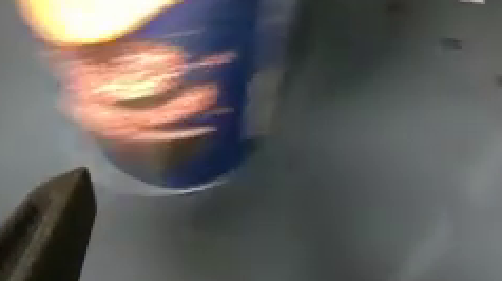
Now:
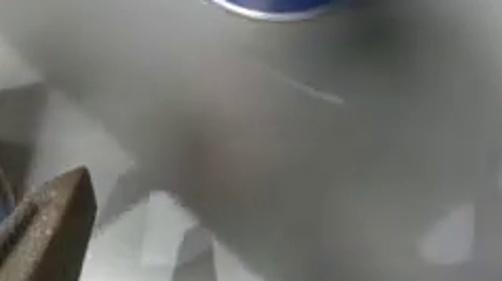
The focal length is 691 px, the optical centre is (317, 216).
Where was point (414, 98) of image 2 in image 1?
[298, 229]
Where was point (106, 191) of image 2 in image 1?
out of view
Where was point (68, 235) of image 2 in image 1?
on the gripper
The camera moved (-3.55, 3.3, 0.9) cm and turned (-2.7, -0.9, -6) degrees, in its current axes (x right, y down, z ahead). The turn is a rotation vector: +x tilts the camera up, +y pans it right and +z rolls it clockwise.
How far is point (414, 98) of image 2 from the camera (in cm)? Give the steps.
Same point in image 1: (298, 229)
Lens distortion: small
With the camera's turn undone = (298, 229) rotated by (2.7, 0.9, 6) degrees = (309, 195)
Disparity in x = 309 − 414 = -105 px
Pixels from centre = 309 − 317 = -8 px
Depth = (focal length × move right − pixels from centre × move ahead) ÷ disparity = (691 × (-3.55) − (-8) × 0.9) ÷ (-105) = (-2453.05 − (-7.2)) ÷ (-105) = -2445.85 ÷ (-105) = 23.3 cm
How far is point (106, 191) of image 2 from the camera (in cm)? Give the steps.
Same point in image 1: out of view, so can't triangulate
Depth by eye ≈ 21.3 cm
